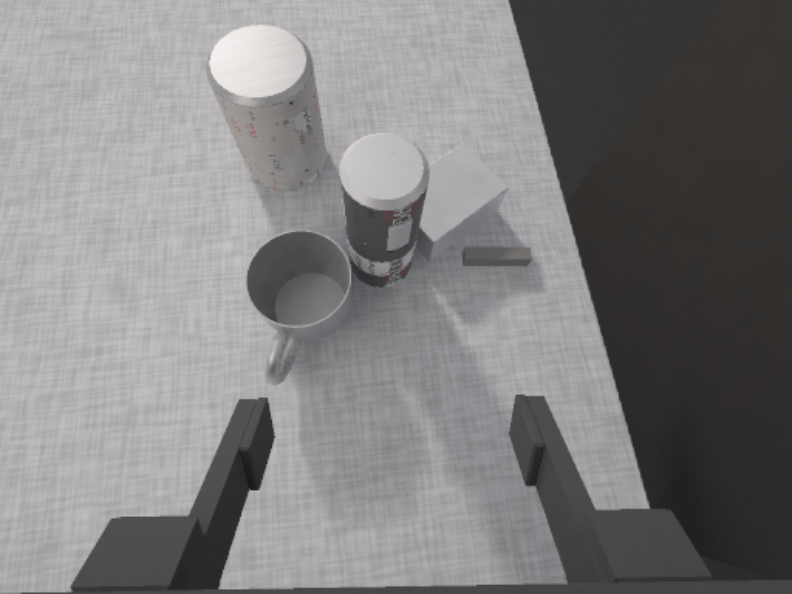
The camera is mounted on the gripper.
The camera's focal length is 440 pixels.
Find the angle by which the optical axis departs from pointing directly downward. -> 20 degrees.
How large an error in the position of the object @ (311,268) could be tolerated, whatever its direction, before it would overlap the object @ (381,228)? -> 1 cm.
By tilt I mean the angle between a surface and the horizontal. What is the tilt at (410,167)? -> 0 degrees.
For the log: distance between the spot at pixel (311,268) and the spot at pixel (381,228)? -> 11 cm.
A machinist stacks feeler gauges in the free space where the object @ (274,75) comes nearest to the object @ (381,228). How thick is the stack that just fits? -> 7 cm.
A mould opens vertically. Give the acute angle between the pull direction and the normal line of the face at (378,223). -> 90 degrees.
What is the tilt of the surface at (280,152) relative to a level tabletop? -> 90 degrees.
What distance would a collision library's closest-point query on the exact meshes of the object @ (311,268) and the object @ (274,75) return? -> 7 cm.
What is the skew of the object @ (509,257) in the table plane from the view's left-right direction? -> 1 degree.
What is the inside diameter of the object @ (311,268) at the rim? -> 7 cm.
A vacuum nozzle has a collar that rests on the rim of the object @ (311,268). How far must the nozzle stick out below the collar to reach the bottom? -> 6 cm.
